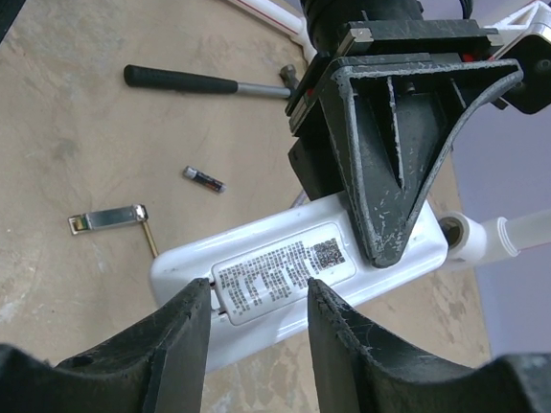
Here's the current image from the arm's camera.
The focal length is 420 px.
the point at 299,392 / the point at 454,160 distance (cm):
63.4
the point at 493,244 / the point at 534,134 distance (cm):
51.2
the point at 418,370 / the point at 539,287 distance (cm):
69.1
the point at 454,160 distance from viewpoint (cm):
84.3
